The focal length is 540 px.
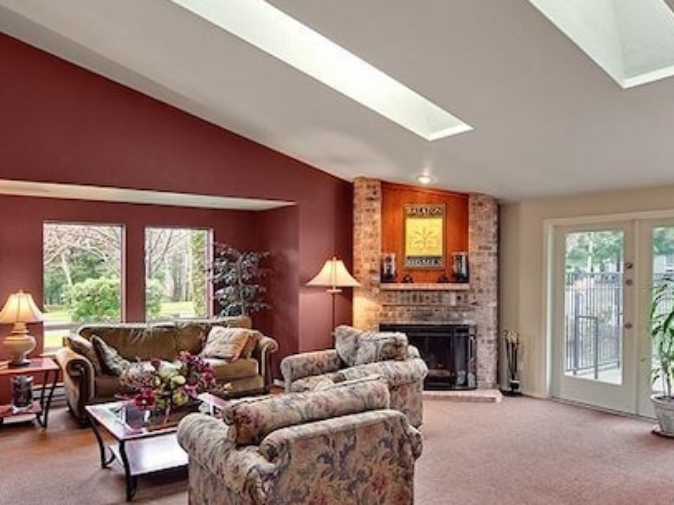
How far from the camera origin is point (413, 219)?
271 inches

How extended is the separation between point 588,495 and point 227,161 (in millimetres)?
4789

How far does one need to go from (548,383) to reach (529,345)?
477 millimetres

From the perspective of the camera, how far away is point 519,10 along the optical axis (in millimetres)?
3044

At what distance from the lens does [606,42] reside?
3430 mm

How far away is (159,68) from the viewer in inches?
186

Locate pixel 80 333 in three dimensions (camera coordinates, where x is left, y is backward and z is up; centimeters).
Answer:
(266, -554, -84)

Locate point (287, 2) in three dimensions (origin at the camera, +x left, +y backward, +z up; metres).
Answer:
(0.30, -3.35, 1.49)

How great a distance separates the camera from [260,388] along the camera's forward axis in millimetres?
5913

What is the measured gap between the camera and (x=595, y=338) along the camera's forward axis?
5.88 meters

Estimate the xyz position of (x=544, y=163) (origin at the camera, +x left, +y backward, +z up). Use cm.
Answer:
(-191, -515, 82)

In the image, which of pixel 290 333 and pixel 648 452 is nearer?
pixel 648 452

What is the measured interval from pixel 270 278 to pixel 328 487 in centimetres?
495

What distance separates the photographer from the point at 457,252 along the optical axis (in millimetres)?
6716

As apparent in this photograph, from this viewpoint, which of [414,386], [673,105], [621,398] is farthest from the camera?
[621,398]

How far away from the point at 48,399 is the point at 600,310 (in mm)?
5737

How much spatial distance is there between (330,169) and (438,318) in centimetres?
227

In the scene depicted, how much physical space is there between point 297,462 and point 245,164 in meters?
4.60

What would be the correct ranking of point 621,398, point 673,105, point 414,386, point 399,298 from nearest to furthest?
point 673,105 → point 414,386 → point 621,398 → point 399,298

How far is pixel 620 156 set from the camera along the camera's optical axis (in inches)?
185

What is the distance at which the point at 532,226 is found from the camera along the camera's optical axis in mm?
6421

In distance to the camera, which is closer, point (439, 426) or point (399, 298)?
point (439, 426)
